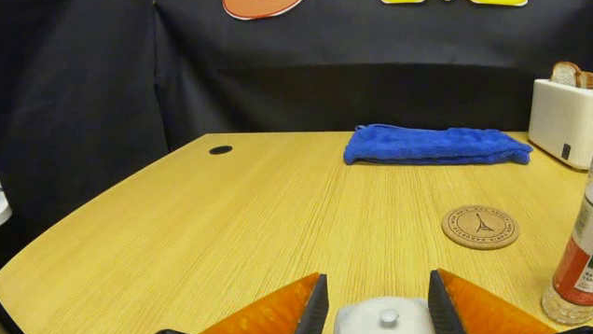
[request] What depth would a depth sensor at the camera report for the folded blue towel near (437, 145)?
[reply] Approximately 47.3 cm
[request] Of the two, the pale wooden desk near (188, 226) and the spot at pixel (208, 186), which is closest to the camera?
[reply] The pale wooden desk near (188, 226)
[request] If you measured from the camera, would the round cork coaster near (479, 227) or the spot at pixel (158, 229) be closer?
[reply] The round cork coaster near (479, 227)
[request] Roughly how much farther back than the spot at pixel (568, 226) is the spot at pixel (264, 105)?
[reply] Approximately 53.2 cm
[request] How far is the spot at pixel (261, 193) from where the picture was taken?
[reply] Approximately 44.5 cm
